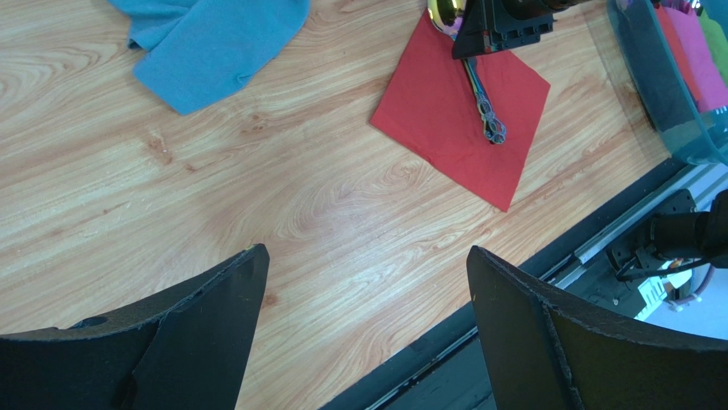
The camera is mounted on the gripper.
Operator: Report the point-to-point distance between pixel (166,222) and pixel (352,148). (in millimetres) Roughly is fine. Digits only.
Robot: 192
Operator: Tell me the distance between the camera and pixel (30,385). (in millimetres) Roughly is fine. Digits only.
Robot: 49
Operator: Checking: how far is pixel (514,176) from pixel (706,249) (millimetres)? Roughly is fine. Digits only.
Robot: 249
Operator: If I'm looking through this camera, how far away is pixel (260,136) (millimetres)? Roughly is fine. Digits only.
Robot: 362
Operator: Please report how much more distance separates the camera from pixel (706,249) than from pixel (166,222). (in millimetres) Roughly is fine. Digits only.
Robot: 120
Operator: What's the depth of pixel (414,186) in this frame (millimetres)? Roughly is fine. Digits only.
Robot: 413
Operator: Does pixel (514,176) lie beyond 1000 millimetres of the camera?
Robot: no
